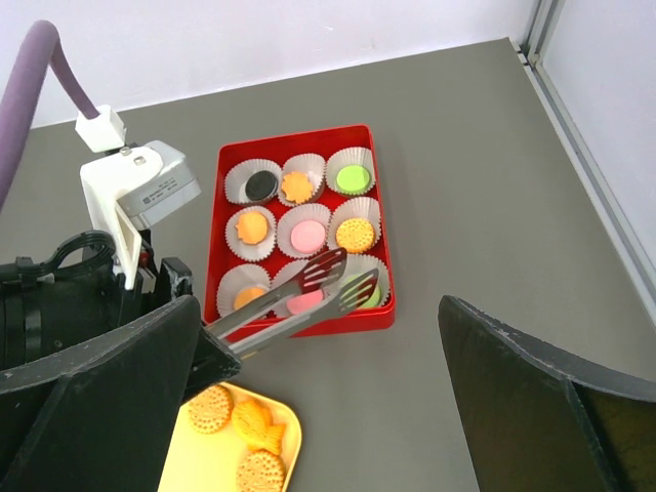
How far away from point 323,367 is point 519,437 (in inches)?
14.17

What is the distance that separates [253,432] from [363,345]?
5.59 inches

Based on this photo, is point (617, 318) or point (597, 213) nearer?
point (617, 318)

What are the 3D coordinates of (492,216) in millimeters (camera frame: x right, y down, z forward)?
(199, -40, 486)

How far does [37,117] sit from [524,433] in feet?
2.802

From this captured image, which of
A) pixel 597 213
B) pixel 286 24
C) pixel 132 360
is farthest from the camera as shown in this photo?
pixel 286 24

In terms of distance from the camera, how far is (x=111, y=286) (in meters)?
0.213

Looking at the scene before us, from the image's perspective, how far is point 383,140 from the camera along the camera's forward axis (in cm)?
56.7

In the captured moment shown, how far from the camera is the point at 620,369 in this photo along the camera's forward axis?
389 mm

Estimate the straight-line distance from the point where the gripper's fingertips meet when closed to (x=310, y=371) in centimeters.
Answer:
30.7

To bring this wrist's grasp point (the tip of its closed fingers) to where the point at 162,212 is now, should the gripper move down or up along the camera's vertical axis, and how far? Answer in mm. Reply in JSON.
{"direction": "up", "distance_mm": 40}

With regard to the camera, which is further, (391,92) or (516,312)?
(391,92)

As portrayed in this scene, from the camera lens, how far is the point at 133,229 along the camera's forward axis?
20.2 centimetres

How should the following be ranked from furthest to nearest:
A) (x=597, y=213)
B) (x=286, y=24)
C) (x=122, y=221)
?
(x=286, y=24)
(x=597, y=213)
(x=122, y=221)

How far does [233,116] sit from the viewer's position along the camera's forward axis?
0.636 meters

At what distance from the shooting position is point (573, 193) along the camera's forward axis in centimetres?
48.5

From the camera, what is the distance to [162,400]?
115 millimetres

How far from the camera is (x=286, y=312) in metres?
0.455

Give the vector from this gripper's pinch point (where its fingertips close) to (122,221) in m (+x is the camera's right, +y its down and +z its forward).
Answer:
(-0.099, -0.034, 0.050)

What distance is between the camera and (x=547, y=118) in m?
0.542

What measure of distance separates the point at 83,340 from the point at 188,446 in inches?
10.41

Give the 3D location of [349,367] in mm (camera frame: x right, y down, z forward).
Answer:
(22, 126, 430)

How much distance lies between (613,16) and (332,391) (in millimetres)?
539

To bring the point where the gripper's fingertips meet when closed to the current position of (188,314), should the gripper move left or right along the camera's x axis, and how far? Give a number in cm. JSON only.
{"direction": "left", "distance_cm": 4.4}

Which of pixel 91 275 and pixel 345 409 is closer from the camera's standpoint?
pixel 91 275

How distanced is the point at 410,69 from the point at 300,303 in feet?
1.364

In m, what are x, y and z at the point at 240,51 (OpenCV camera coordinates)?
(-0.136, -0.307, 0.619)
